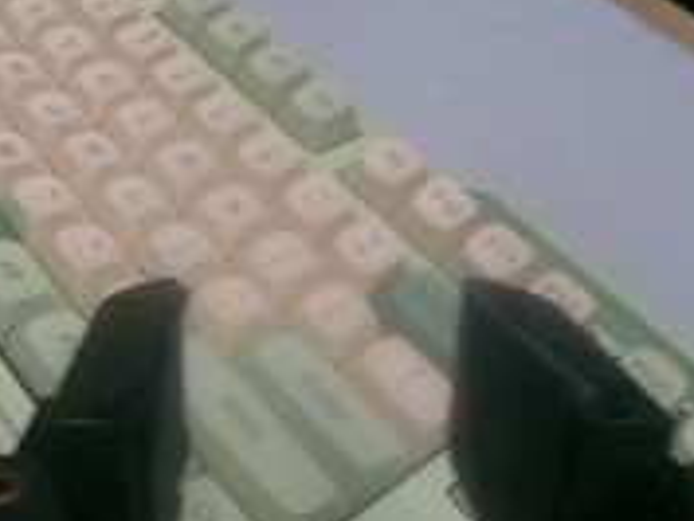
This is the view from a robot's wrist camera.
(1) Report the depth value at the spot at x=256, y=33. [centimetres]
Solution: ~25.4 centimetres
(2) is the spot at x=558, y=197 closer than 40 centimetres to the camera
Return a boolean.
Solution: true
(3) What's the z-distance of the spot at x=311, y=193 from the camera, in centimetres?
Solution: ~21.5 centimetres
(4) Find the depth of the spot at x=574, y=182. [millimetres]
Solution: ~324 millimetres
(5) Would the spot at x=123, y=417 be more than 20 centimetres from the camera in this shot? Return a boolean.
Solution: false
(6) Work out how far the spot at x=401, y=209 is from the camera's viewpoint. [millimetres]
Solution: ~223 millimetres
